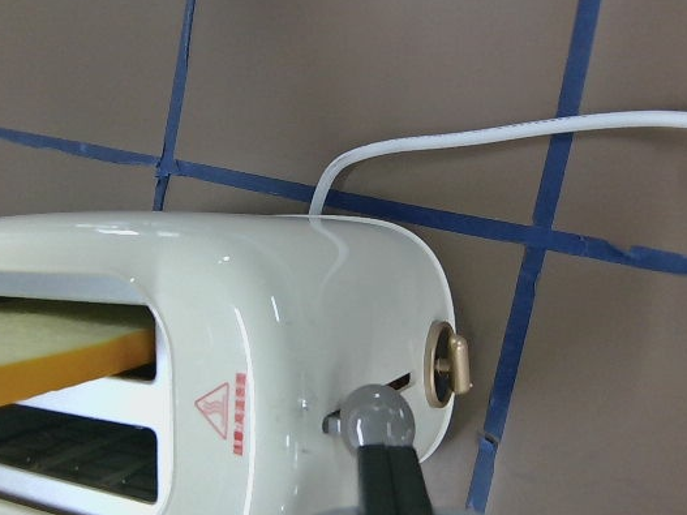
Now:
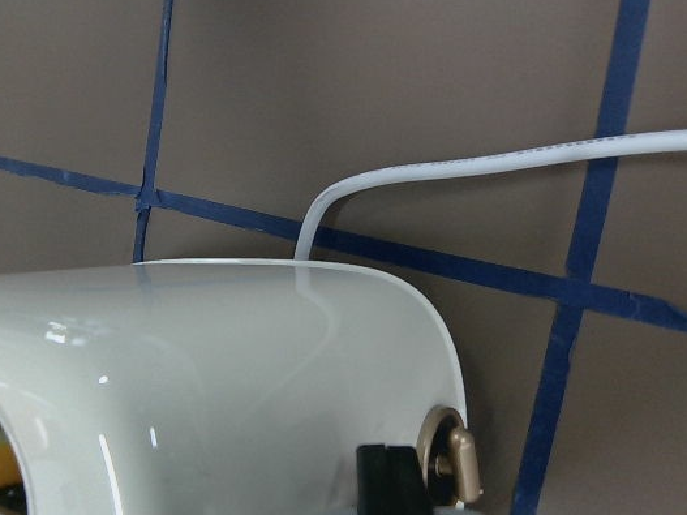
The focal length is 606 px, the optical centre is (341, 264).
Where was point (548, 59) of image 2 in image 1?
[521, 56]
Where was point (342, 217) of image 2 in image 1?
[349, 181]
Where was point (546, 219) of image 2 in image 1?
[518, 181]
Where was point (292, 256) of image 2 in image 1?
[307, 212]
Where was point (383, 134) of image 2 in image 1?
[386, 113]
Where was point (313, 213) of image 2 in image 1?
[326, 177]
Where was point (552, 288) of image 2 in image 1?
[521, 234]
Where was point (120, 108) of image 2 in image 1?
[141, 87]
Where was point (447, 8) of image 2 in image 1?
[441, 13]
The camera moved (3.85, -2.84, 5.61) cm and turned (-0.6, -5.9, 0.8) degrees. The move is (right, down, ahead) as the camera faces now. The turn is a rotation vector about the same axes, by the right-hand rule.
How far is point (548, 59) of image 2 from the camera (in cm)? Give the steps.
In image 1: (521, 56)
Lens distortion: small
Without the rotation = (521, 56) rotated by (0.6, 5.9, -0.8) degrees = (589, 38)
Shift in x = 589 - 548 = 41 px
Pixels from centre = 589 - 341 = 248 px
Depth = (focal length * move right - pixels from centre * move ahead) / shift = (606 * 3.85 - 248 * 5.61) / 41 = (2333.1 - 1391.28) / 41 = 941.82 / 41 = 23.0 cm
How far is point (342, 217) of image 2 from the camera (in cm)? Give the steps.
In image 1: (349, 181)
Lens distortion: small
Without the rotation = (349, 181) rotated by (0.6, 5.9, -0.8) degrees = (411, 173)
Shift in x = 411 - 342 = 69 px
Pixels from centre = 411 - 341 = 70 px
Depth = (focal length * move right - pixels from centre * move ahead) / shift = (606 * 3.85 - 70 * 5.61) / 69 = (2333.1 - 392.7) / 69 = 1940.4 / 69 = 28.1 cm
